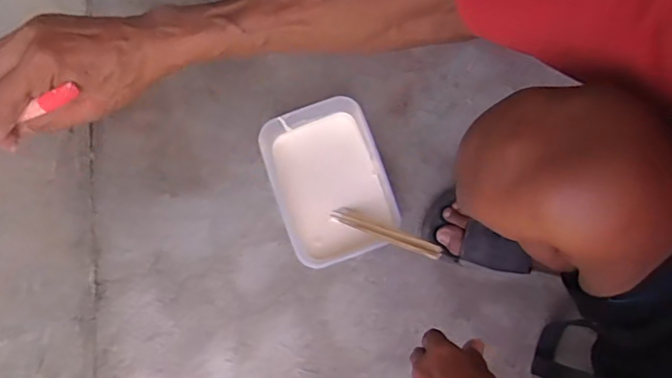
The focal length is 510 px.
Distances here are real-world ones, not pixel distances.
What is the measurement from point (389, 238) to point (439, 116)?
216 millimetres

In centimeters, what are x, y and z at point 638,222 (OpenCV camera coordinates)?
(16.3, 1.8, 27.7)

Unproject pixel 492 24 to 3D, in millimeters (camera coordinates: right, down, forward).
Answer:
(104, -110, 342)

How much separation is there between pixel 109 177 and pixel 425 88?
1.527 feet

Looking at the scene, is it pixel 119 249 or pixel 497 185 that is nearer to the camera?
pixel 497 185

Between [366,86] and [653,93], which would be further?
[366,86]

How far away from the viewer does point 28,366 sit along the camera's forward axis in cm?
53.2

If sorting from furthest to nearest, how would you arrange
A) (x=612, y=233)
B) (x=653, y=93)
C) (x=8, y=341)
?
1. (x=8, y=341)
2. (x=653, y=93)
3. (x=612, y=233)

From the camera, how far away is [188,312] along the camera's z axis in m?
0.697

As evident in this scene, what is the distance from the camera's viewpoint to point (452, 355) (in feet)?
1.269

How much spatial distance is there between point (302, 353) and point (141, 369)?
21.6 centimetres

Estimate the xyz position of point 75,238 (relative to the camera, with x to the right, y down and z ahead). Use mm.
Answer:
(-336, 64, 662)

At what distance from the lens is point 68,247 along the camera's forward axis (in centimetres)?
64.4

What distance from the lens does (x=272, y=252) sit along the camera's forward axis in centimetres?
70.5

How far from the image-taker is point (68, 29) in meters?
0.346

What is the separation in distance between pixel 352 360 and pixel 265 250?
18.9cm

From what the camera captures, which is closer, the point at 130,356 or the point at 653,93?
the point at 653,93

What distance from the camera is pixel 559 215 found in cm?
27.5

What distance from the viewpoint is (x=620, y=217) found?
0.903ft

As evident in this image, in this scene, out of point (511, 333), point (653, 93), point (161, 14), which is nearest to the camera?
point (653, 93)

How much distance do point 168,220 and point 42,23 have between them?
400 mm

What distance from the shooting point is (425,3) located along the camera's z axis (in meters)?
0.381

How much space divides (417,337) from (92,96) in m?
0.505
